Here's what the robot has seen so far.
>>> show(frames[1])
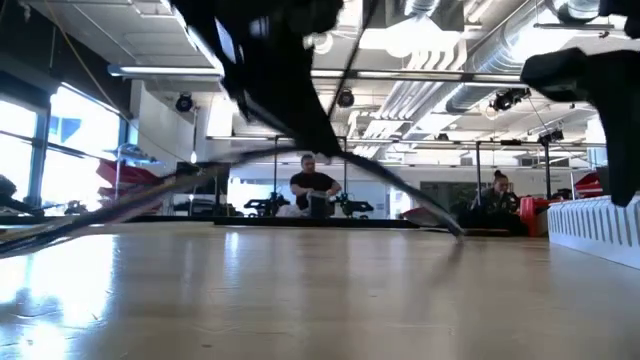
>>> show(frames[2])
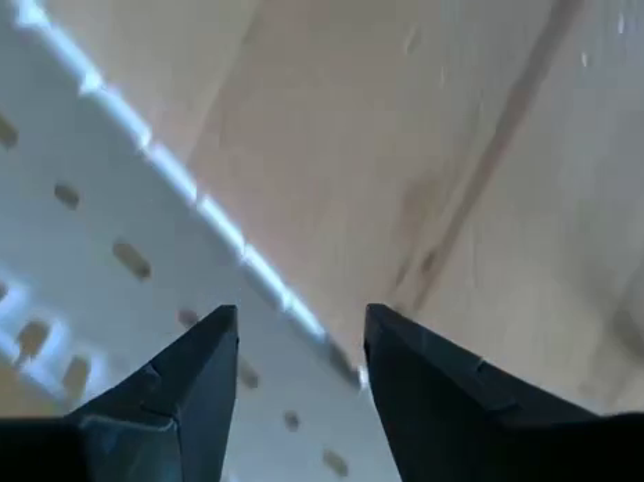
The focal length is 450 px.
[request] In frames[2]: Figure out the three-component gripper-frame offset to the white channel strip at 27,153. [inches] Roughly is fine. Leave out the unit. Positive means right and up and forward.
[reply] (-3, +2, +1)
